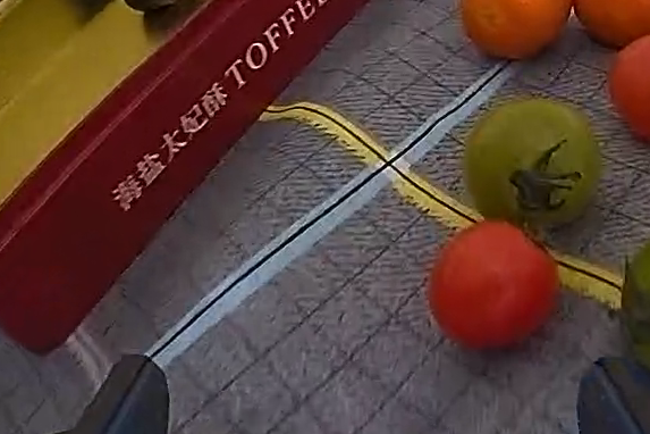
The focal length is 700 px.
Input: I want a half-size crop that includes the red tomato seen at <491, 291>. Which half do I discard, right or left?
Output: left
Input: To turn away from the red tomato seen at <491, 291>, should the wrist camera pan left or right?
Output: left
